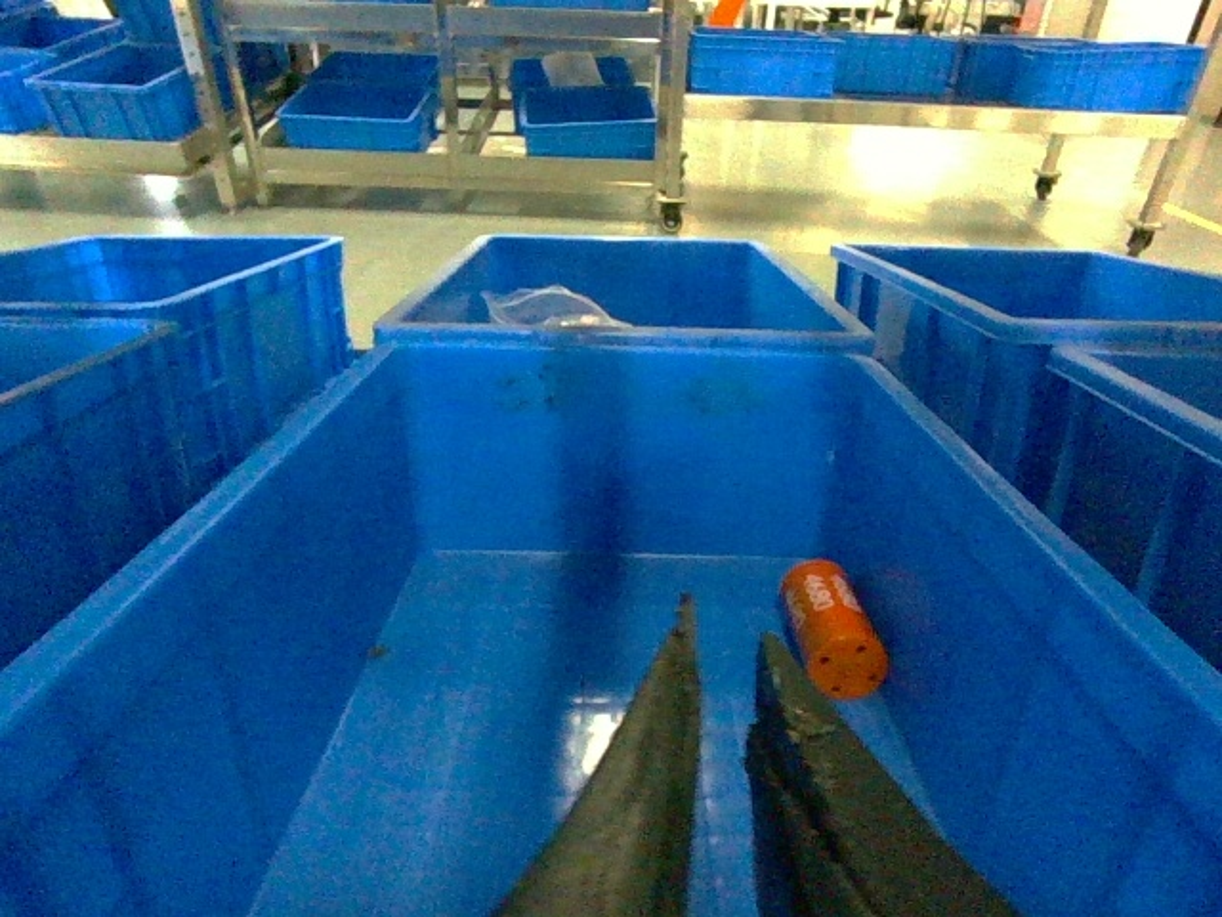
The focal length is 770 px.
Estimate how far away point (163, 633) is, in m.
0.24
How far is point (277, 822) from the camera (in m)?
0.34
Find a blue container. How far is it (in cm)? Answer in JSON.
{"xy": [745, 285], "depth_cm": 91.8}
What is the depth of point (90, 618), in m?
0.22
